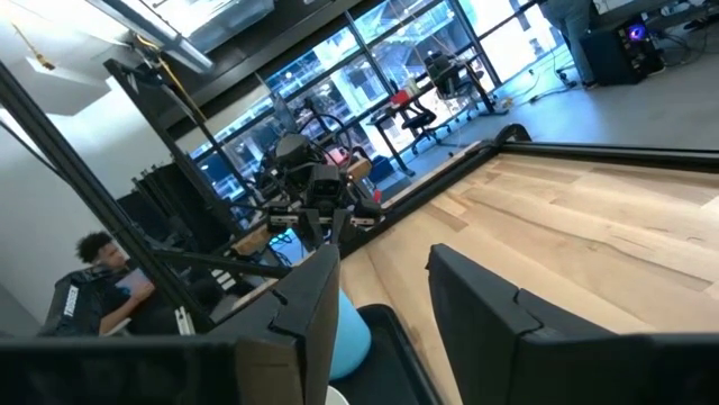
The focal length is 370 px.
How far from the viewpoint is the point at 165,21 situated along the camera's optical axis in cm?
308.6

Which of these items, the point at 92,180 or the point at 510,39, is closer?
the point at 92,180

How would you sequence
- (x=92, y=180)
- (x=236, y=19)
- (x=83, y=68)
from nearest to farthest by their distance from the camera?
1. (x=92, y=180)
2. (x=83, y=68)
3. (x=236, y=19)

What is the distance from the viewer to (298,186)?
23.84 inches

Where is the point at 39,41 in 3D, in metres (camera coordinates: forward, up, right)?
(2.810, 1.230, -2.469)

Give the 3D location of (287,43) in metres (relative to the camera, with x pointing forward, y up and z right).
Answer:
(4.061, 1.743, -0.794)

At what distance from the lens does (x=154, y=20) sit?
2863 millimetres

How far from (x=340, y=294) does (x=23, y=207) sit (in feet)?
13.302

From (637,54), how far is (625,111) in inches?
28.11

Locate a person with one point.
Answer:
[101, 286]

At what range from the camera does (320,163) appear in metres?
0.601

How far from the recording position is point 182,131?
405.6 centimetres

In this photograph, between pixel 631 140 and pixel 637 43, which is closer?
pixel 631 140

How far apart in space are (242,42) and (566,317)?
4533mm

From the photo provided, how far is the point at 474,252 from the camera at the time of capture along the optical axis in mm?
494

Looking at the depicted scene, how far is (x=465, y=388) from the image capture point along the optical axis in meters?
0.082

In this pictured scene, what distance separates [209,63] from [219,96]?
353 mm

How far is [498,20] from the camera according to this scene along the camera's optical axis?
13.752ft
